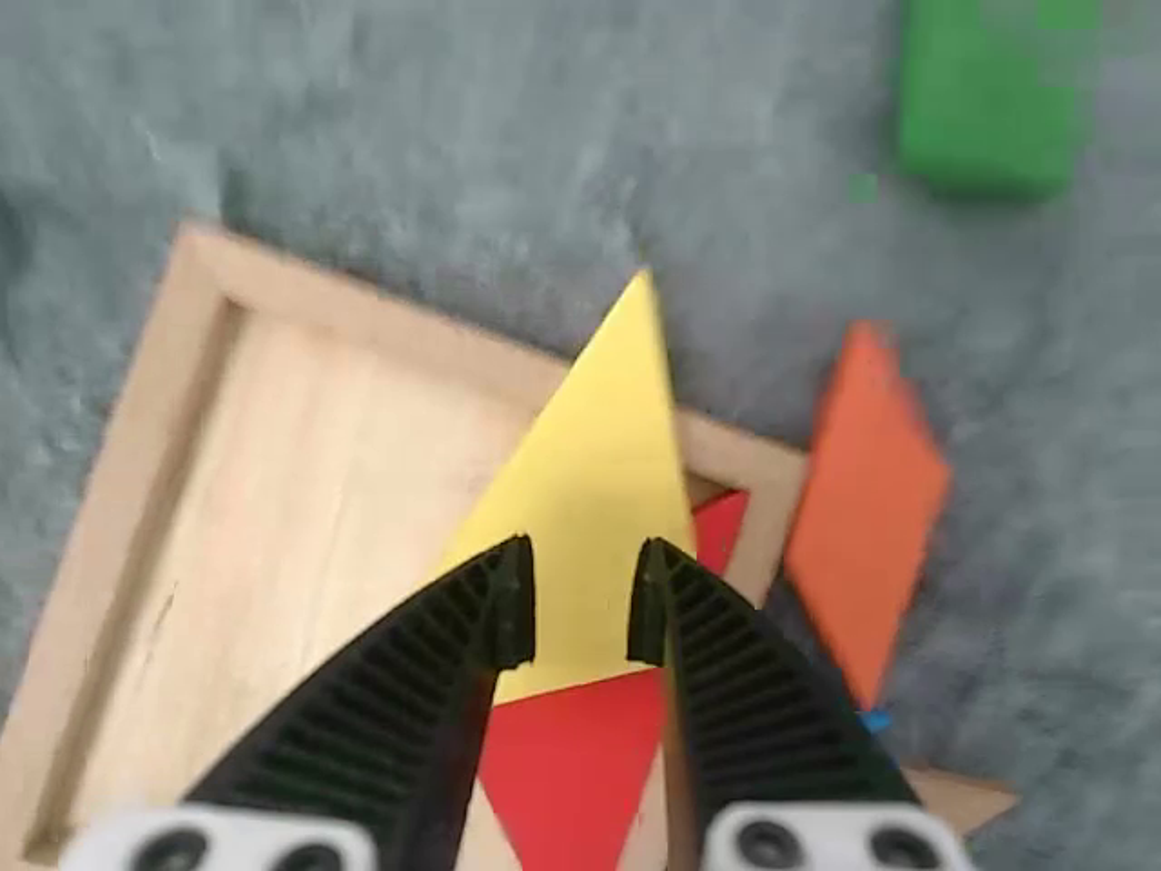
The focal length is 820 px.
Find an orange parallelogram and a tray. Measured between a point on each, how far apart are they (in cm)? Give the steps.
Orange parallelogram: pixel (868, 508), depth ≈ 16.2 cm
Tray: pixel (165, 380), depth ≈ 14.2 cm
Offset across the image ≈ 13.0 cm
Depth offset = 16.2 − 14.2 = 2.0 cm
Straight-line distance = √(offset across the image² + depth offset²) = √(13.0² + 2.0²) = 13.2 cm
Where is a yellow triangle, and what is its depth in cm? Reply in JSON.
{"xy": [588, 456], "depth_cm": 15.3}
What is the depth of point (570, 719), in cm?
15.6
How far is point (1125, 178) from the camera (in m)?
0.17
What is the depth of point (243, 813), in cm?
7.6
